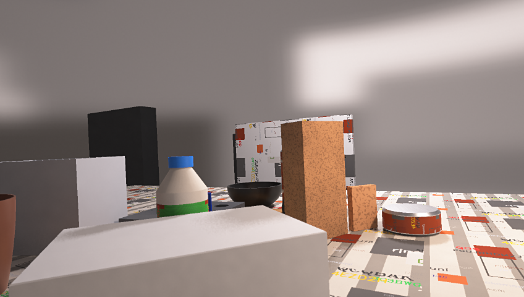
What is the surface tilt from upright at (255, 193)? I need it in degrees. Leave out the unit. 9
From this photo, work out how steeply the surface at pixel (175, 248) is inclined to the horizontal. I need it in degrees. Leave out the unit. 0
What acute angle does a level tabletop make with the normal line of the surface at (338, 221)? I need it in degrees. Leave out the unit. 0
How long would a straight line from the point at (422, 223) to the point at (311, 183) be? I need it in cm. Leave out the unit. 17.2
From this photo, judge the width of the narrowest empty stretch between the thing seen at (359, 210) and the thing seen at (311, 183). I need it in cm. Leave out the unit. 1.5
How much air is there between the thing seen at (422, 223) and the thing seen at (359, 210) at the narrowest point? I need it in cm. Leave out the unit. 0.8
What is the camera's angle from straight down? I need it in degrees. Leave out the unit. 90
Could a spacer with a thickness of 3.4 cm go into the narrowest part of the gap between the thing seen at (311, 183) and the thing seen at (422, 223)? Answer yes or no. Yes.
